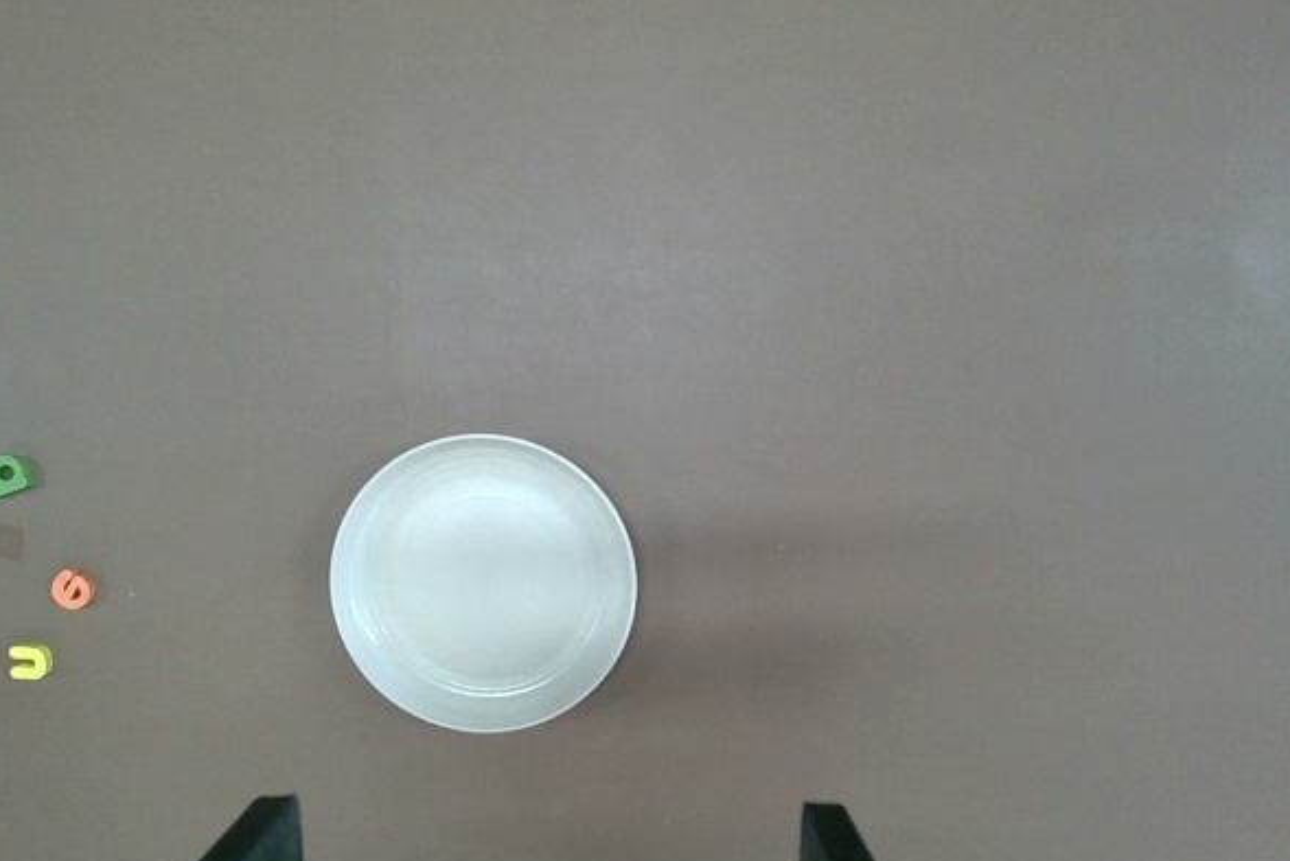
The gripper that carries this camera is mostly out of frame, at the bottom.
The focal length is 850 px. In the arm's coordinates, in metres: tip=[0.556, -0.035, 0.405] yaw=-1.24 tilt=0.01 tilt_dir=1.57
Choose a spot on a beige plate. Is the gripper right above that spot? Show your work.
Beige plate: pixel (480, 583)
Where the gripper would land: (595, 533)
Offset right in the picture ≈ -0.078 m
Offset up in the picture ≈ -0.033 m
Picture right, in the arm's axes = (cos(yaw), sin(yaw)) = (cos(-1.24), sin(-1.24)) = (0.325, -0.946)
Picture up, in the arm's axes = (-sin(yaw), cos(yaw)) = (0.946, 0.325)
Move = offset right · picture right + offset up · picture up = -0.078 · (0.325, -0.946) + (-0.033) · (0.946, 0.325) = (-0.057, 0.063) m
Goal = tip + move = (0.556, -0.035) + (-0.057, 0.063) = (0.499, 0.028) m
Length of the move = √((-0.057)² + 0.063²) = 0.085 m
Lined up (within 0.02 m)? 0.085 ≥ 0.02, so no
